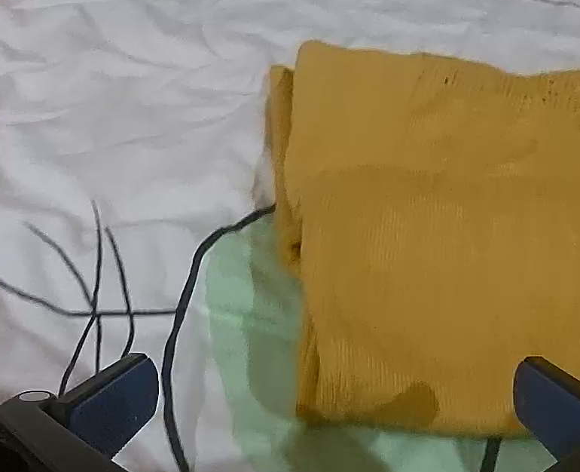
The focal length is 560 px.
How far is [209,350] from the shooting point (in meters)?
0.215

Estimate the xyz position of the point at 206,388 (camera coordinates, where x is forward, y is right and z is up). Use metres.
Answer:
(0.204, -0.032, -0.057)

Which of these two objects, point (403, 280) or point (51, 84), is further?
point (51, 84)

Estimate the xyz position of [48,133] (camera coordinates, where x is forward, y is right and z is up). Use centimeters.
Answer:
(30.9, -14.4, 6.0)

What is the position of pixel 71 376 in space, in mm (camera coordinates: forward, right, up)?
(210, -89, -56)

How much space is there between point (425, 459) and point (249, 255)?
11.4 cm

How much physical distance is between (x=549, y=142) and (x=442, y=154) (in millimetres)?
62

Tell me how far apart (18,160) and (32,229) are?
2.26 inches

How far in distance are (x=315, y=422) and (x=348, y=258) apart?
0.063 m

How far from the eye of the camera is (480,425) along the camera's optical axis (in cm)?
18.3

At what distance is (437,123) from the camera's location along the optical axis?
0.275 meters

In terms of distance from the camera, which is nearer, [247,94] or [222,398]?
[222,398]

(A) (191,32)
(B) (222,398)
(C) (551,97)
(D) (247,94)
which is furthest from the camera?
(A) (191,32)

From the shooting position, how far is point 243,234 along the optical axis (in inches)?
10.01

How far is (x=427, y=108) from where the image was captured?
28.2cm

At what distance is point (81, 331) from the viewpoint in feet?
0.739

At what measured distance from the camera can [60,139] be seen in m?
0.305

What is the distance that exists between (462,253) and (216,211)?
115 mm

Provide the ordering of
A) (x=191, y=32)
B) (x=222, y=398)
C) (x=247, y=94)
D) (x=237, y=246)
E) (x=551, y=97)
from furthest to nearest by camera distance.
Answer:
(x=191, y=32) > (x=247, y=94) > (x=551, y=97) > (x=237, y=246) > (x=222, y=398)

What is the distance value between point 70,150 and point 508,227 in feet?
0.765

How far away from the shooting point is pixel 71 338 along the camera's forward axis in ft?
0.734

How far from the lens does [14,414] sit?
8.8cm
